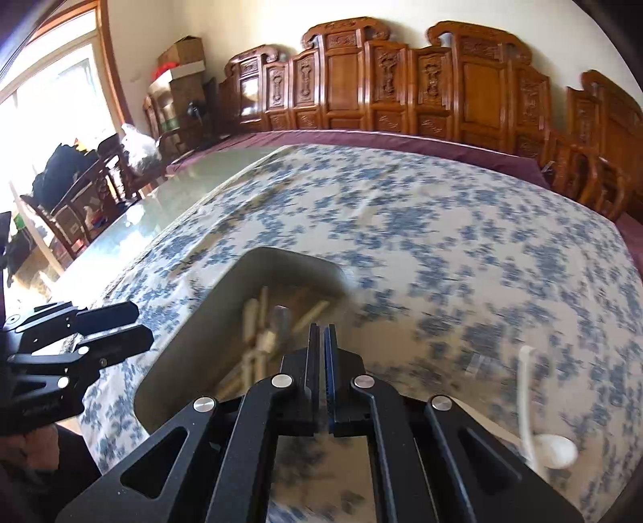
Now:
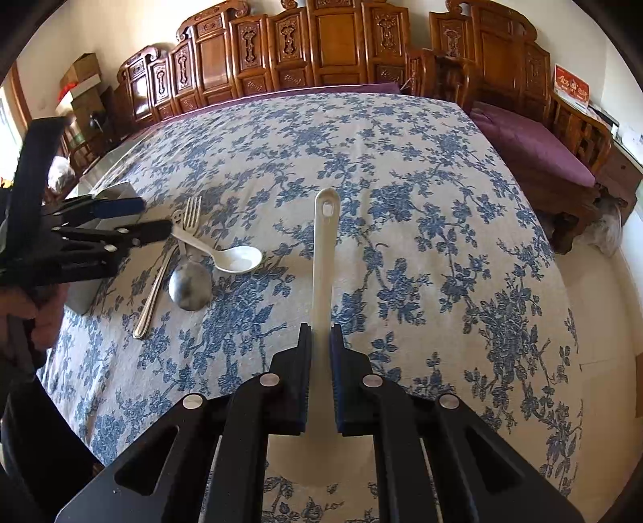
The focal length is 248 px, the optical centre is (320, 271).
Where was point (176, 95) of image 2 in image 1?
[293, 107]
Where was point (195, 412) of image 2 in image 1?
on the gripper
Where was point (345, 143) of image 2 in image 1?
[582, 291]
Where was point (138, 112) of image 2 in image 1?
[244, 113]
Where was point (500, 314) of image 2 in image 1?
out of view
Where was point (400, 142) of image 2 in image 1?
[610, 297]
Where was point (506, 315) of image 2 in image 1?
out of view
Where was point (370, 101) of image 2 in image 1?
[563, 211]
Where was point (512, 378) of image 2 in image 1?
out of view
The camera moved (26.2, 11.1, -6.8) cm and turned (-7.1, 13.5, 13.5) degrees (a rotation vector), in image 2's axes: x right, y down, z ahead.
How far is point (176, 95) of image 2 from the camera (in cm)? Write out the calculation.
In image 1: (293, 107)
Lens distortion: too large to triangulate
Estimated depth: about 108.9 cm
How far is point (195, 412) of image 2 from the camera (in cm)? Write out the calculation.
In image 1: it moves with the camera, so can't triangulate
Estimated depth: about 5.9 cm
